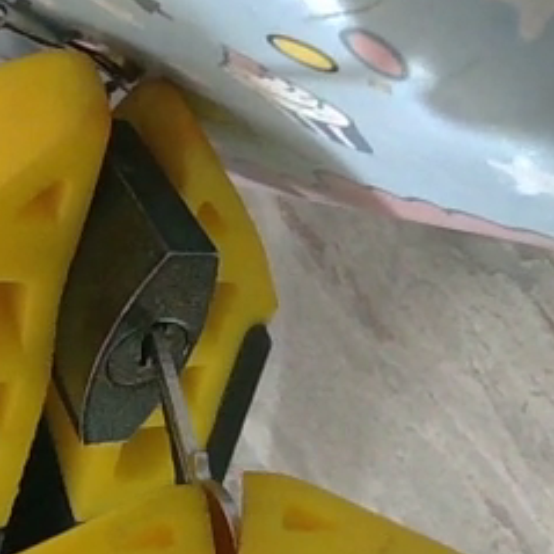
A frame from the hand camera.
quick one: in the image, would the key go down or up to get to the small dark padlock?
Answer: up
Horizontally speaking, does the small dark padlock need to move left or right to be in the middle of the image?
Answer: right
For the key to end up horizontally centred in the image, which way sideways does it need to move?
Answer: right
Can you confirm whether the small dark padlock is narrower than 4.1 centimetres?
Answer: Yep
